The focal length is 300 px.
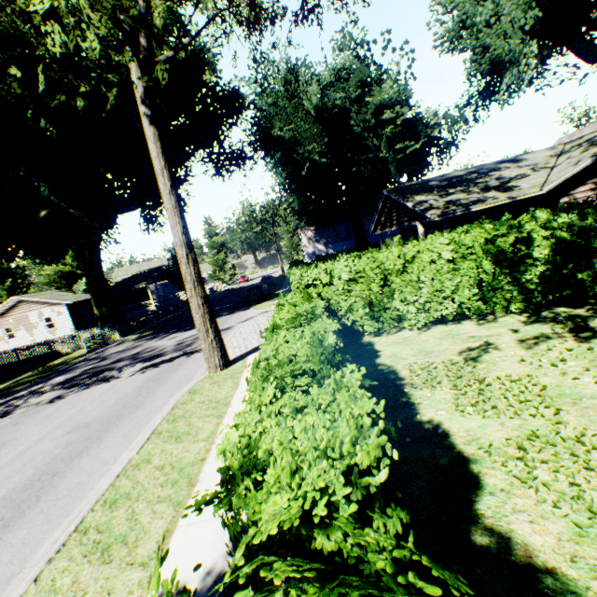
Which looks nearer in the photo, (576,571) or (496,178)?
(576,571)

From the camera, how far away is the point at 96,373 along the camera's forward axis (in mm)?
15906

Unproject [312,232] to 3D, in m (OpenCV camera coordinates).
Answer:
(2.60, -12.65, 57.44)

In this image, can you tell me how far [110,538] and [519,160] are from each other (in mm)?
21966

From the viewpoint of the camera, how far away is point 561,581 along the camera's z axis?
2824 mm

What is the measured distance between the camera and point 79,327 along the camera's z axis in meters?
36.4

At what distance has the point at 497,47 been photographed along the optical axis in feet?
57.9

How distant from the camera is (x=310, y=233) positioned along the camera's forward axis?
188 feet

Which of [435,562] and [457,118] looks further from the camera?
[457,118]

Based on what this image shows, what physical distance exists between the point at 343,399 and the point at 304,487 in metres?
0.87

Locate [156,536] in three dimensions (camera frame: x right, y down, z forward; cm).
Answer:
(-208, 349, 437)

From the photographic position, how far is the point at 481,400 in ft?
18.7

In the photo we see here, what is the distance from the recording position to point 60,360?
23.5m

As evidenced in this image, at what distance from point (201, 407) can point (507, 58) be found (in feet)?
77.0

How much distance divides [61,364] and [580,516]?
27.6 m

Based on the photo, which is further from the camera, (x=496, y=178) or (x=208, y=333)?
(x=496, y=178)

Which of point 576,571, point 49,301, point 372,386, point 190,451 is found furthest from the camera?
point 49,301

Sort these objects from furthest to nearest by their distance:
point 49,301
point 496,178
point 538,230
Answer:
point 49,301 > point 496,178 > point 538,230

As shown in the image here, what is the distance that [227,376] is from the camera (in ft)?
33.7

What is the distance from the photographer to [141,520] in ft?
15.6

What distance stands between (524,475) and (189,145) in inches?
1472

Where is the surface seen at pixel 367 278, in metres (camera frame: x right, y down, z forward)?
(2.32, -0.68, 10.10)

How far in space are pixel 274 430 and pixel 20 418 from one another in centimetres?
1438
